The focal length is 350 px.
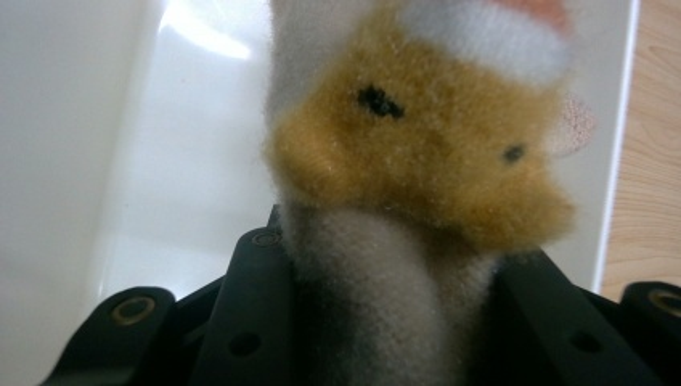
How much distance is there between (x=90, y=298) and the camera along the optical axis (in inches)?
5.89

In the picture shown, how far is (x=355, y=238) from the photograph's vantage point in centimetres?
6.7

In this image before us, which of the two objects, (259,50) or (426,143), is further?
(259,50)

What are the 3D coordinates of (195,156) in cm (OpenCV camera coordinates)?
(-6.8, -1.7, 16.4)

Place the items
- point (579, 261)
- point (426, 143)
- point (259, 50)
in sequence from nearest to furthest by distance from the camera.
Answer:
point (426, 143) < point (259, 50) < point (579, 261)

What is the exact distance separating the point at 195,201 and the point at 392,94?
0.421 feet

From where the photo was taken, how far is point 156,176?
15.9 cm

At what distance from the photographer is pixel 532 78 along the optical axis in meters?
0.062

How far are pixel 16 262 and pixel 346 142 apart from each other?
0.151 metres

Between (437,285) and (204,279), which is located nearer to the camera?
(437,285)

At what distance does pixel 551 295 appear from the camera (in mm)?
63

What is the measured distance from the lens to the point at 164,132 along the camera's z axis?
0.159 m

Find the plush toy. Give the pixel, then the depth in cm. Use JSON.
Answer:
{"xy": [418, 153], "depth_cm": 6.5}

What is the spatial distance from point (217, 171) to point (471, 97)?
13.3cm

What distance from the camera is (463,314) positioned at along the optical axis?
0.068 metres

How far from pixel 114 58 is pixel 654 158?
15.39 inches

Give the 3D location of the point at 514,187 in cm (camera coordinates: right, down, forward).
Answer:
(3.4, -0.1, 6.8)

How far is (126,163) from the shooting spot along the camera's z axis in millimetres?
155
